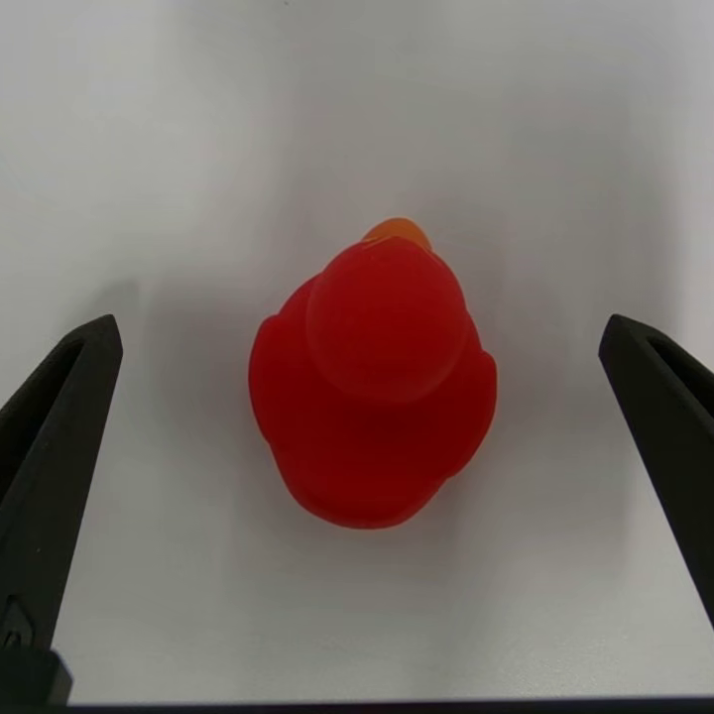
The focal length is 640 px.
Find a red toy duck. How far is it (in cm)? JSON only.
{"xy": [371, 363], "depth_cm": 10.1}
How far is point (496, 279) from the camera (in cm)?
14.7
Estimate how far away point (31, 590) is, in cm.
8.0
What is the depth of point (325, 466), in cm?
11.3
